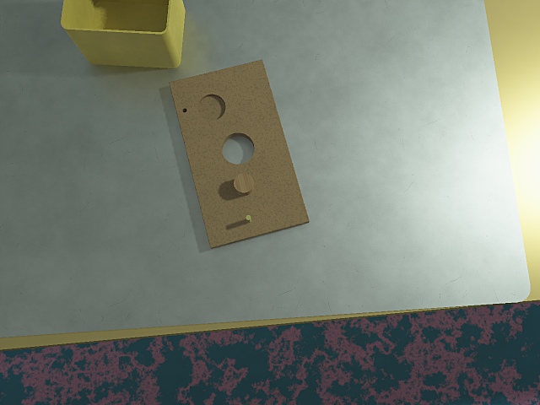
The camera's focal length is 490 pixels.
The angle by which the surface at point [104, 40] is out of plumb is 0°.
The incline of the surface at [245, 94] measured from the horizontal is 0°.
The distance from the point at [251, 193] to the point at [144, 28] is 9.6 inches.
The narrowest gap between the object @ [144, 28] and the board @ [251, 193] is 0.8 inches.
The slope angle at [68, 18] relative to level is 90°.
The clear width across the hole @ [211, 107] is 1.3 inches.
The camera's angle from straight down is 11°.
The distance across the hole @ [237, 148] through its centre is 1.5 inches.
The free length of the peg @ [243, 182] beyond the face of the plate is 0.6 inches.
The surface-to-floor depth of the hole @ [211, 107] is 0.2 inches.
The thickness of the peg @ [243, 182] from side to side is 0.9 inches.
